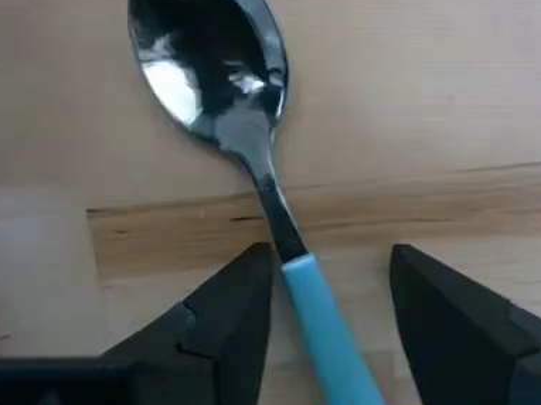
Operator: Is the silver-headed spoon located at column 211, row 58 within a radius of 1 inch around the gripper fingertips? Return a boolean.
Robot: false
